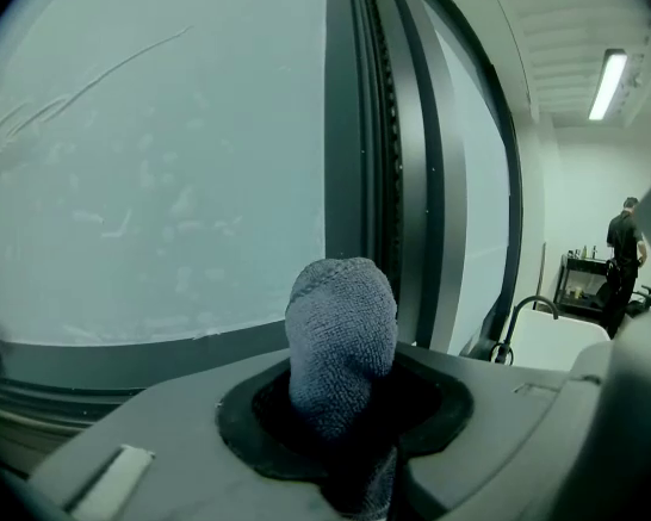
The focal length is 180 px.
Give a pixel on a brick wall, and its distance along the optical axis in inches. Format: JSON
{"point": null, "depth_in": null}
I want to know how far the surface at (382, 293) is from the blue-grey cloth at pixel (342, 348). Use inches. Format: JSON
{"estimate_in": 1.0}
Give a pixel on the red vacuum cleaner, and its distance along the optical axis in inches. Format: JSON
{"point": null, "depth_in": null}
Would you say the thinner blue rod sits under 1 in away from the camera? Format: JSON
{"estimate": null}
